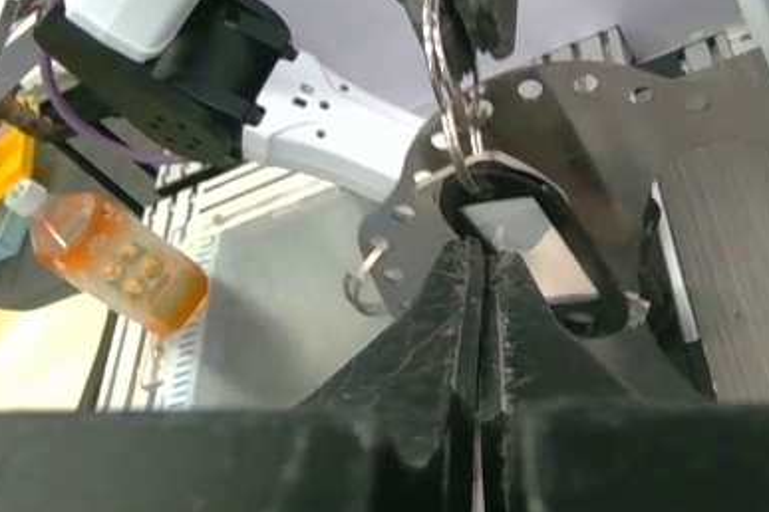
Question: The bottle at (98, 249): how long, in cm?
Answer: Around 20.1cm

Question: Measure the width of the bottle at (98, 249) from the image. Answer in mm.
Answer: Around 77mm

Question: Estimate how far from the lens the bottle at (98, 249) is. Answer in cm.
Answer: Around 75.9cm

